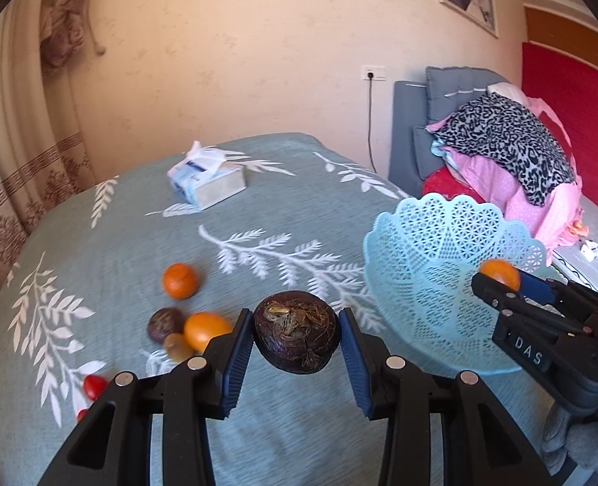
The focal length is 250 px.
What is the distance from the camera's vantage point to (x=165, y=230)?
0.34 m

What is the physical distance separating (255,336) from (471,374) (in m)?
0.09

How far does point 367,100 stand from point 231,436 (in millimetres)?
1572

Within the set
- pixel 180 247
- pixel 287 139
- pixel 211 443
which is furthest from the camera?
pixel 287 139

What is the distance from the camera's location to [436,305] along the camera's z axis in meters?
0.22

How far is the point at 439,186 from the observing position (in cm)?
127.4

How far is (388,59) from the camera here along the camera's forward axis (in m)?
1.17

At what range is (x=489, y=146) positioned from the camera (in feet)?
3.09

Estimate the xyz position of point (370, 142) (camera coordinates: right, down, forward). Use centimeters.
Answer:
(45.2, -63.4, 146.0)

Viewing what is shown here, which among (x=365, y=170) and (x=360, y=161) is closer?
(x=365, y=170)

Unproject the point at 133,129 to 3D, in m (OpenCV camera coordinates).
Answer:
(-0.734, -0.516, 0.871)

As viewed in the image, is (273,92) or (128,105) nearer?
(128,105)

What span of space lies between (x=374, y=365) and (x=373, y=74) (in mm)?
1583

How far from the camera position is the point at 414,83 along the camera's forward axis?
1.24 m

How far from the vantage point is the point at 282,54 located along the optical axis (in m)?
0.97

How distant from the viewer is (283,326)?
102 millimetres

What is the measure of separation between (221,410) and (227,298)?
7.85 inches

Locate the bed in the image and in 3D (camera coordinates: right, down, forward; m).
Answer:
(135, 234), at (-0.259, -0.015, 0.340)
